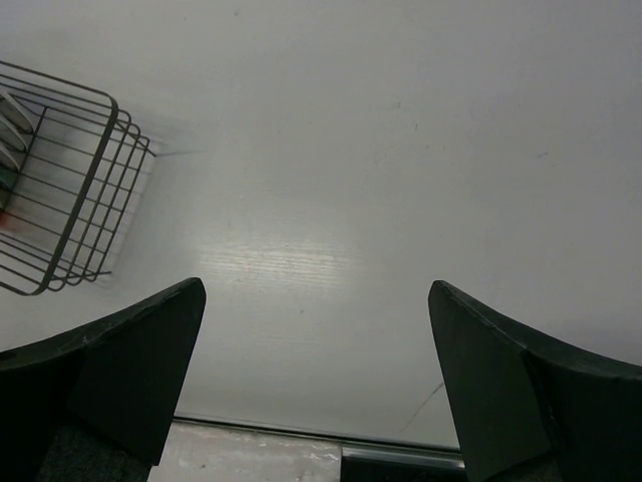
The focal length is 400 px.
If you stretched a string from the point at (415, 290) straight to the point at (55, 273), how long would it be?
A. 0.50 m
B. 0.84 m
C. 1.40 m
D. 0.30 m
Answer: A
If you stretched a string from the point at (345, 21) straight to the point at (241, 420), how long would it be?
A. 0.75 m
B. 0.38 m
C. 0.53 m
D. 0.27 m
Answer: C
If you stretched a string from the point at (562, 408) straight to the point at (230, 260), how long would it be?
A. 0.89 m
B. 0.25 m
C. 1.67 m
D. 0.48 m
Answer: D
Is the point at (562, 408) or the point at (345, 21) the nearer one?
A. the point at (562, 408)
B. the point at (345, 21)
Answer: A
